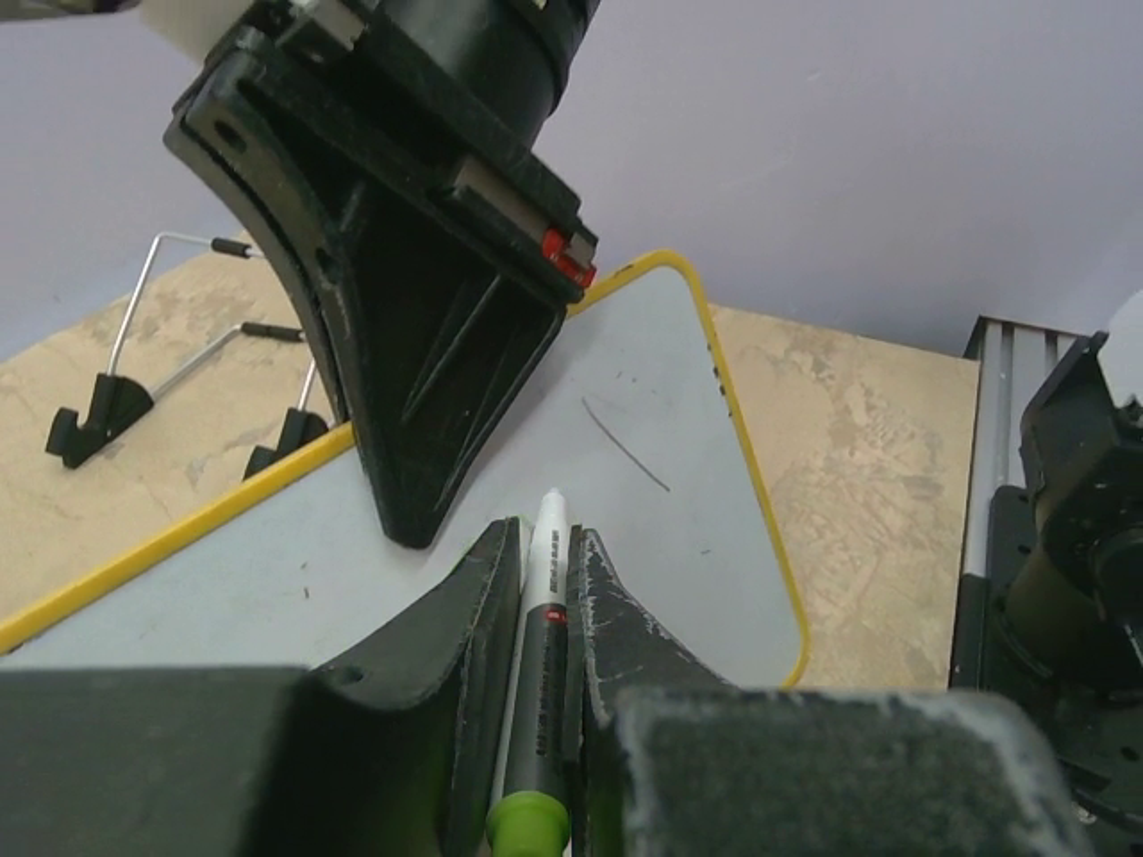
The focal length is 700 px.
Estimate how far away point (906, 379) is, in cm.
50.0
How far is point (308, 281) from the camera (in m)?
0.177
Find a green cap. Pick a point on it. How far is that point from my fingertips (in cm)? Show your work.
Where the fingertips would meet: pixel (544, 549), depth ≈ 14.8 cm
Green cap: pixel (529, 825), depth ≈ 8.5 cm
Ahead = object depth - fingertip depth = 8.5 - 14.8 = -6.3 cm
Right of the fingertips ≈ 0.2 cm
Down from the fingertips ≈ 2.4 cm
Distance = √(ahead² + right² + down²) = √((-6.3)² + 0.2² + 2.4²) = 6.7 cm
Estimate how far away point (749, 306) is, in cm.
61.6
